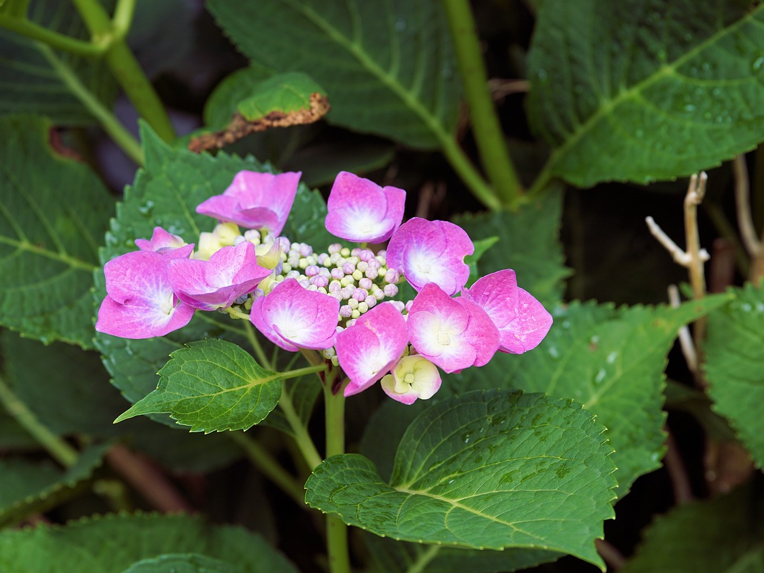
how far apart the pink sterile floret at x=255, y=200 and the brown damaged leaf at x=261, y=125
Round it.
About 5 centimetres.

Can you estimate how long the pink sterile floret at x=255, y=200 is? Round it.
3 centimetres or so.

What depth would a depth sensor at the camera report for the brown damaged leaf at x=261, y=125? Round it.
Close to 40 centimetres.

